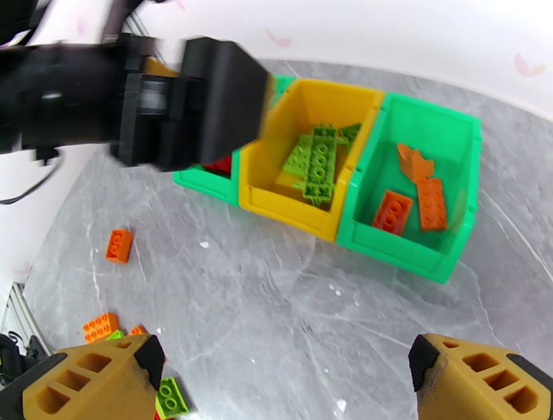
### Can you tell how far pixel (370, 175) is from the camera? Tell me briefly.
I'd estimate 29.1 centimeters.

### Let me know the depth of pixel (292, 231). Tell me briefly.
Close to 33.9 centimeters.

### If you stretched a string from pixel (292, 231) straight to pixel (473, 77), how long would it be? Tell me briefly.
About 41.2 centimeters.

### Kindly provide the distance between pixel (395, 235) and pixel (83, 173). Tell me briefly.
It's about 63.3 centimeters.

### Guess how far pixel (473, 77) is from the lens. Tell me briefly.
Around 37.6 centimeters.

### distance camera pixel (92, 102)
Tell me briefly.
Estimated at 10.2 centimeters.

